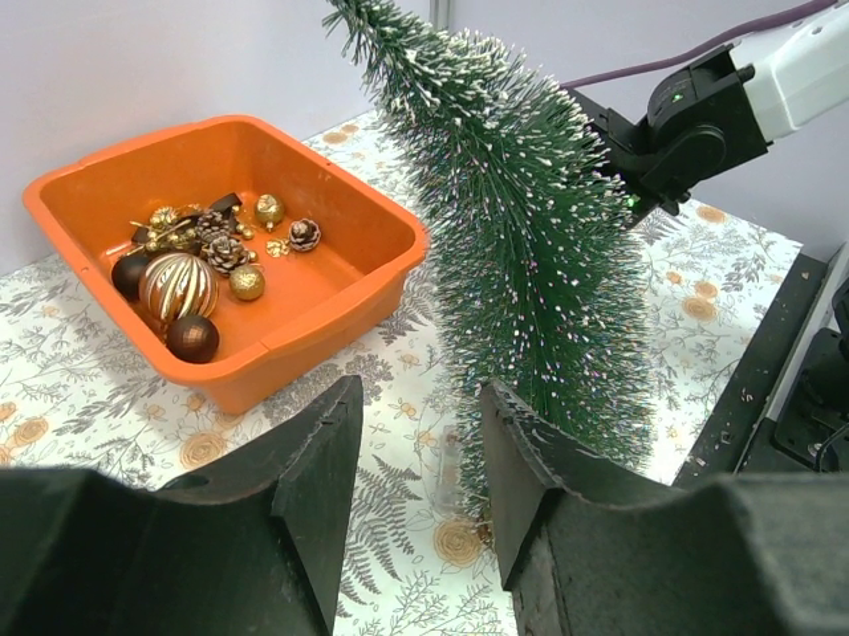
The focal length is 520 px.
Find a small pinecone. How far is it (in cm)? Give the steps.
Pixel: (226, 255)
Opposite edges: (213, 241), (237, 265)
Span in pixels = sqrt((237 - 213)**2 + (265 - 241)**2) = 34 px
Physical span ~ 3.9 cm
Distance from the camera = focal length * physical span / span in pixels = 520 * 3.9 / 34 = 59.6 cm
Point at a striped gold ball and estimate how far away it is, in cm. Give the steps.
Pixel: (178, 288)
Opposite edges: (139, 296), (215, 278)
Span in pixels = sqrt((215 - 139)**2 + (296 - 278)**2) = 78 px
Physical span ~ 7.4 cm
Distance from the camera = focal length * physical span / span in pixels = 520 * 7.4 / 78 = 49.3 cm
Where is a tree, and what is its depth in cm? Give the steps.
Pixel: (537, 265)
Opposite edges: (432, 251), (625, 195)
Span in pixels = sqrt((625 - 432)**2 + (251 - 195)**2) = 201 px
Physical span ~ 7.9 cm
Distance from the camera = focal length * physical span / span in pixels = 520 * 7.9 / 201 = 20.4 cm
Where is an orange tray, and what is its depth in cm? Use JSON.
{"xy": [116, 182], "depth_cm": 60.1}
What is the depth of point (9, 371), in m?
0.508
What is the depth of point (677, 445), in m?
0.485
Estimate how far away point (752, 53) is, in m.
0.323
